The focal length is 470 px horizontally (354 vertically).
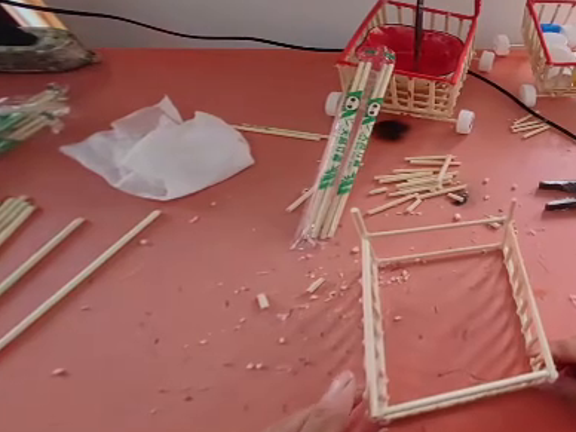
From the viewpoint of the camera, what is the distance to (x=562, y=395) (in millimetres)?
259

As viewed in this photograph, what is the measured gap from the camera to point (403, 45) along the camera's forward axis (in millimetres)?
458

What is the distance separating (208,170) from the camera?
462 millimetres

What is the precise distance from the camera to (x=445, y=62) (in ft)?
1.483

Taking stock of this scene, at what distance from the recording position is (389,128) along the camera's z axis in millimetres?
478

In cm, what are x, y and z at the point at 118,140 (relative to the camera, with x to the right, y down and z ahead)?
(-12.1, -8.4, 51.0)

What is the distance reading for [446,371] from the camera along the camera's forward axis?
31.3 centimetres

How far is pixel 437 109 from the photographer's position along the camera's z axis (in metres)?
0.441

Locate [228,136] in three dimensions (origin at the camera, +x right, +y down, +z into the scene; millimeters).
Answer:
(-45, -87, 468)

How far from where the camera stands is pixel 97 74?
61.1cm

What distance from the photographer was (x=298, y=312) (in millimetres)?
371
